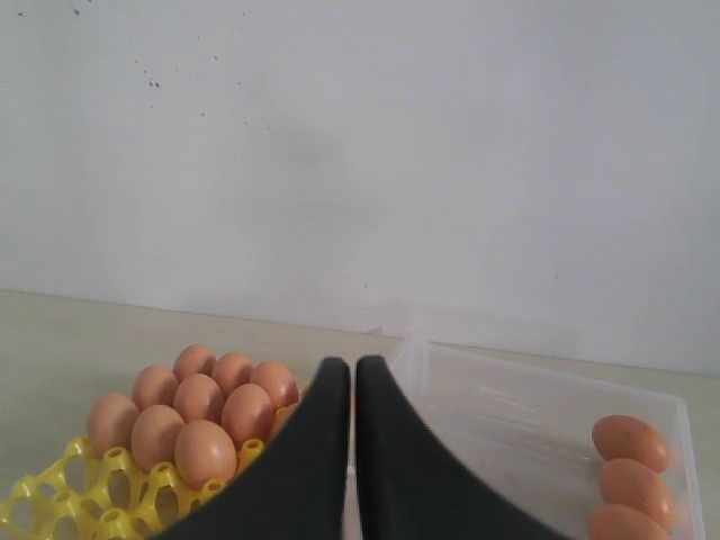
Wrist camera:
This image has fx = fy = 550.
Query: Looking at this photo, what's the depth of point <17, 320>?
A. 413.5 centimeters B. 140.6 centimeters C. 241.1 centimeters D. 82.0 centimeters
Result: D
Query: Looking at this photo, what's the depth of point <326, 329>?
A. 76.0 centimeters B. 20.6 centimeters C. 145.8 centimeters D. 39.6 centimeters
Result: A
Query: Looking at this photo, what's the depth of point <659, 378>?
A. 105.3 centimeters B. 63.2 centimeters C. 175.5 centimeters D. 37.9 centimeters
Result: B
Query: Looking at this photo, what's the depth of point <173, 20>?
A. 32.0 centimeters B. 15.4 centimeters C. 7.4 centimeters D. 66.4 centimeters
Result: D
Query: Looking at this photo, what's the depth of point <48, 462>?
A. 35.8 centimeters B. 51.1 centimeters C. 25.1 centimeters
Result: B
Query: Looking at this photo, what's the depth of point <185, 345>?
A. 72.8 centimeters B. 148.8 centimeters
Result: A
